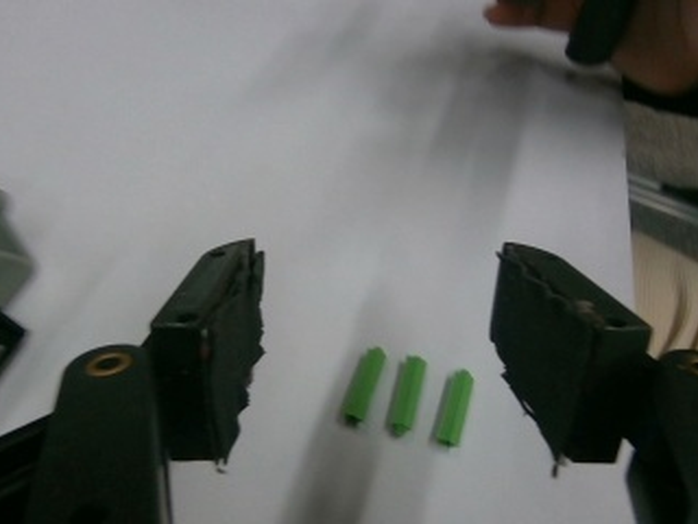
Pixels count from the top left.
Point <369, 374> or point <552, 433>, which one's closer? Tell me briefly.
Weighing point <552, 433> against point <369, 374> for camera distance, the nearer is point <552, 433>.
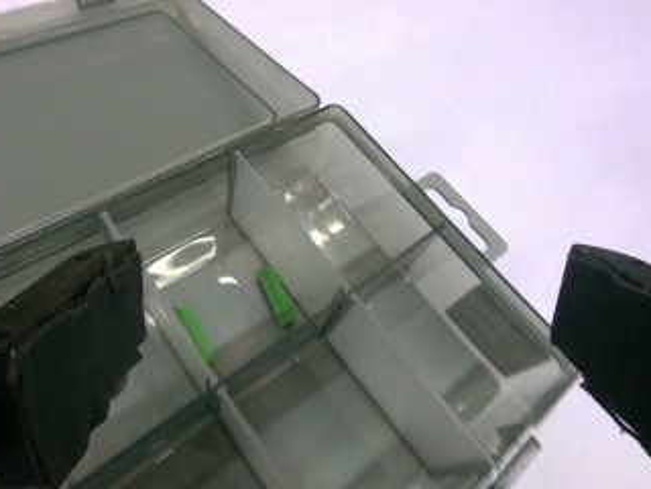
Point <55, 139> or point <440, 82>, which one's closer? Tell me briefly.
Weighing point <440, 82> against point <55, 139> for camera distance, the nearer is point <55, 139>.
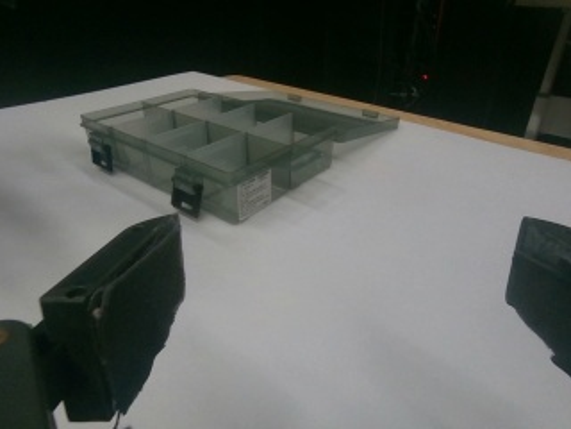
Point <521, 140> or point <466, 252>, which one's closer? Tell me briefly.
Weighing point <466, 252> against point <521, 140> for camera distance, the nearer is point <466, 252>.
